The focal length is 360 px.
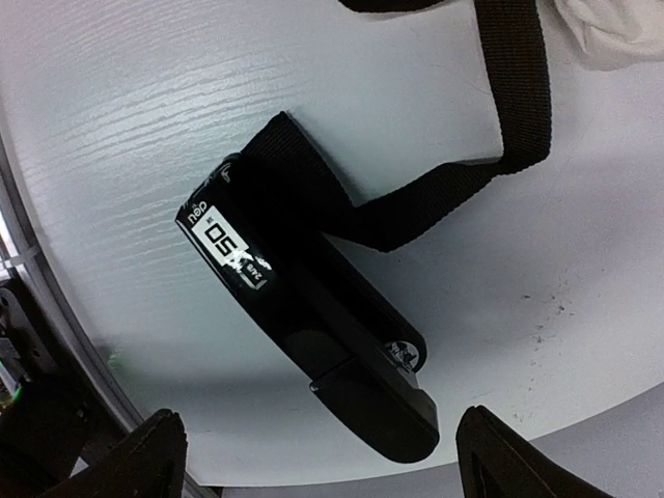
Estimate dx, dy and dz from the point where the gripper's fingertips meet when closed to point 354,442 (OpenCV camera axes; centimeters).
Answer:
(1.9, 8.9, 14.1)

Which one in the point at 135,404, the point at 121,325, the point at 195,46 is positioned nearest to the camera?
the point at 195,46

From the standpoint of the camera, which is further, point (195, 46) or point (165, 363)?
point (165, 363)

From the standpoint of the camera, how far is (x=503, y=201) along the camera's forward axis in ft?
0.505

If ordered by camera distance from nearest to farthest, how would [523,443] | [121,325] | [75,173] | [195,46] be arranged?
[523,443] < [195,46] < [75,173] < [121,325]

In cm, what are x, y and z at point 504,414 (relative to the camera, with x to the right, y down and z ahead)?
(13.7, 12.5, 22.9)

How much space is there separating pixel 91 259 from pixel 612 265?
303mm

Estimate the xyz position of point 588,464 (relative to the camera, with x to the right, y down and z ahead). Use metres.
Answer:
(0.249, 0.202, 0.230)

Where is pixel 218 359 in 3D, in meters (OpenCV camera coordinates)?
(-0.062, 0.064, 0.195)

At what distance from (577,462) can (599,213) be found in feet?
0.818

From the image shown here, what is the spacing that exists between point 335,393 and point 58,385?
0.640ft

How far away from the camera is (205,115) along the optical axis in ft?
0.446

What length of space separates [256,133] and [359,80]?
0.154 ft

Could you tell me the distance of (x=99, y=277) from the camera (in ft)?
0.560

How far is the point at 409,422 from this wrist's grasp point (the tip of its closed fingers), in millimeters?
49

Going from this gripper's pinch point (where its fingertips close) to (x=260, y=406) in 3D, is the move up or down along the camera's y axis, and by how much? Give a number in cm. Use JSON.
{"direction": "down", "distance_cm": 5.0}

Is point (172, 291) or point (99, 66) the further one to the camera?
point (172, 291)

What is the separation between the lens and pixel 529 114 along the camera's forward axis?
12.4 cm

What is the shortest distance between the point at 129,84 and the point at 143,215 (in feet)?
0.202

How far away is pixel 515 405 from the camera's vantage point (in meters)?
0.225

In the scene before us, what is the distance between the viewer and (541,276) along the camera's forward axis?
0.173 metres

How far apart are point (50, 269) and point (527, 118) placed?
0.851ft

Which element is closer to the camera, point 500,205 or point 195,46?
point 195,46

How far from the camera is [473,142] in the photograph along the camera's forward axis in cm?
14.1

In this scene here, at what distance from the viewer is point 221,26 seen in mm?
119

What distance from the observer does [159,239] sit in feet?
0.528

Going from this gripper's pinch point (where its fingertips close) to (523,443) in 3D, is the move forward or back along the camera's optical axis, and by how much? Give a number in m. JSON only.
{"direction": "back", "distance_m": 0.032}
